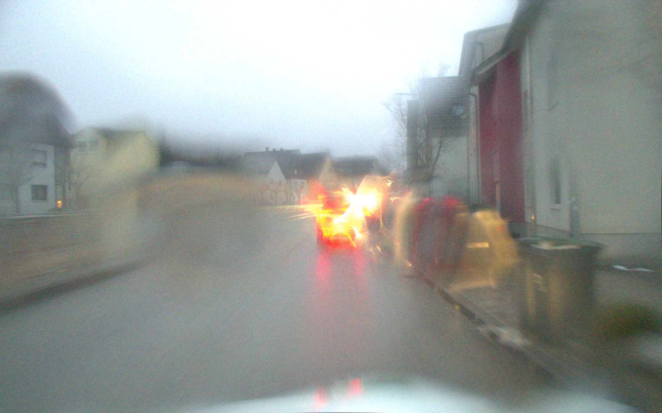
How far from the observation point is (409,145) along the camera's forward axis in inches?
734

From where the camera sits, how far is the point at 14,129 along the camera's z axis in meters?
42.8

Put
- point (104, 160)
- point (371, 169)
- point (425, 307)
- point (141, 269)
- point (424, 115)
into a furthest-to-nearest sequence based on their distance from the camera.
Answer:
point (104, 160) > point (371, 169) > point (424, 115) > point (141, 269) > point (425, 307)

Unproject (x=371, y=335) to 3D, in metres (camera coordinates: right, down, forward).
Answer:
(0.42, 1.51, 6.69)

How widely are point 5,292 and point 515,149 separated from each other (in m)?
17.9

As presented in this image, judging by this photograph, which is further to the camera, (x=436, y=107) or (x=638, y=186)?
(x=436, y=107)

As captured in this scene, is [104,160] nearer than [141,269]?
No

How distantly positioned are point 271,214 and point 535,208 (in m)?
25.9

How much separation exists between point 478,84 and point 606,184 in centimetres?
1178

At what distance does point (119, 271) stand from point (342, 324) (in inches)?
243

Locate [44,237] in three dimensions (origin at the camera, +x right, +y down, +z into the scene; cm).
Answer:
(-554, 62, 1055)

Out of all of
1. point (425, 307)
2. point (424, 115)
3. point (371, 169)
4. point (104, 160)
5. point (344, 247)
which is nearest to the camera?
point (425, 307)

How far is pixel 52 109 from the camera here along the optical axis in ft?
151

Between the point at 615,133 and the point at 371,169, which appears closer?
the point at 615,133

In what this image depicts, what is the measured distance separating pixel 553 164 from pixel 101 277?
40.8ft

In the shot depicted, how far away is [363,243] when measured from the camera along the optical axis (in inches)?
787

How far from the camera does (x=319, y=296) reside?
9467 millimetres

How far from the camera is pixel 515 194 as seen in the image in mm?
21452

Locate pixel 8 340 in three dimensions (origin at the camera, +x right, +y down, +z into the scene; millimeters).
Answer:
(-3582, 1433, 6086)

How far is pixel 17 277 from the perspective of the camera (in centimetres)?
910

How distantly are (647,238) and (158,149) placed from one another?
5990 centimetres

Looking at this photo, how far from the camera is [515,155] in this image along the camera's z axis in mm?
21414

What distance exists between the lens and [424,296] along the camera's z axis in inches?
371
